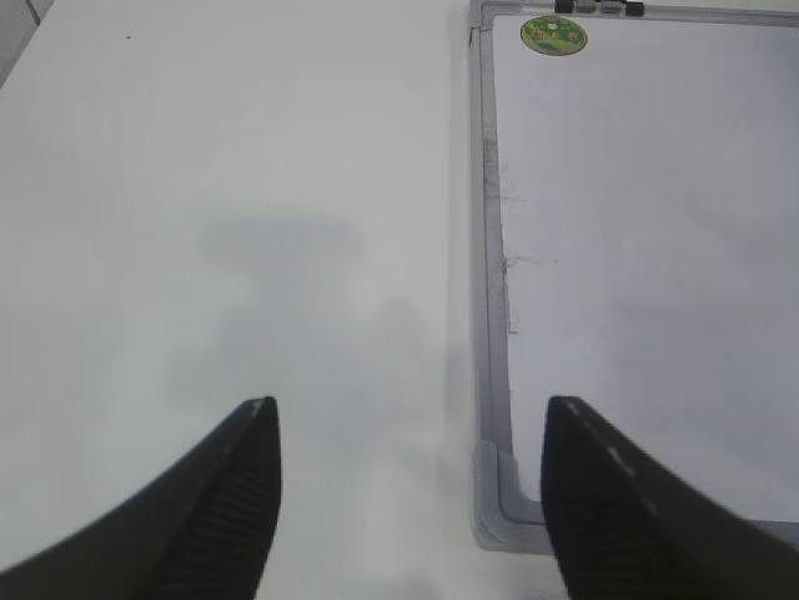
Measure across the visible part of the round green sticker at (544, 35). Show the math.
Physical span ~ 5.0 cm
Edges: (521, 35), (587, 35)
Span in the image = 587 - 521 = 66 px
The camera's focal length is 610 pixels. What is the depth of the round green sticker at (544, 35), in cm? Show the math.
Distance from the camera = focal length * physical span / span in the image = 610 * 5.0 / 66 = 46.2 cm
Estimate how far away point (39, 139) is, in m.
0.402
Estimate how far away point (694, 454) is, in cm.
28.5
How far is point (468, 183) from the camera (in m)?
0.388
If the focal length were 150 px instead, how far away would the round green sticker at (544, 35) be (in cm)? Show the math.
Distance from the camera = focal length * physical span / span in the image = 150 * 5.0 / 66 = 11.4 cm
